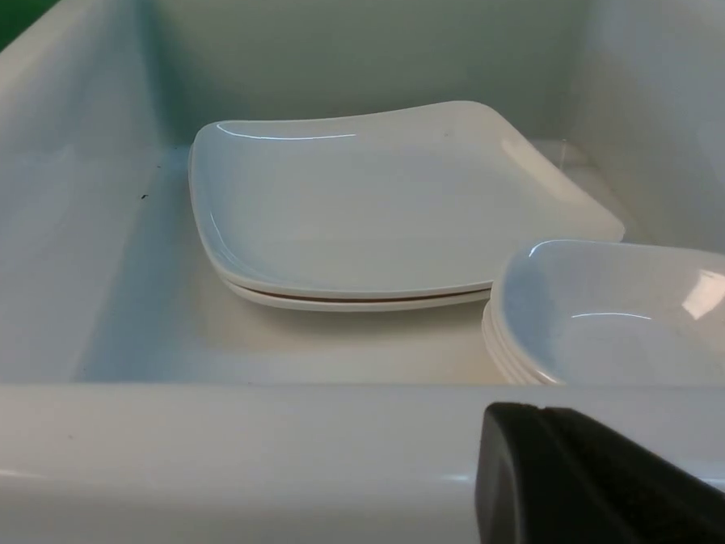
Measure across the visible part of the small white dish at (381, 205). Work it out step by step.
Physical size ≈ 23.9 cm
Edge pixels: (195, 220), (578, 186)
Apparent size = sqrt((578 - 195)^2 + (220 - 186)^2) = 385 px
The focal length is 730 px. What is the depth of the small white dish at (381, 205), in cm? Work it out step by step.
Distance = focal length * physical size / apparent size = 730 * 23.9 / 385 = 45.3 cm
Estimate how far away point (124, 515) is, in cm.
13.3
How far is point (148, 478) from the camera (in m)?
0.132
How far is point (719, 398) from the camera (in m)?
0.139
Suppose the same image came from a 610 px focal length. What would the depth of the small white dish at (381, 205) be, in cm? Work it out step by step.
Distance = focal length * physical size / apparent size = 610 * 23.9 / 385 = 37.9 cm
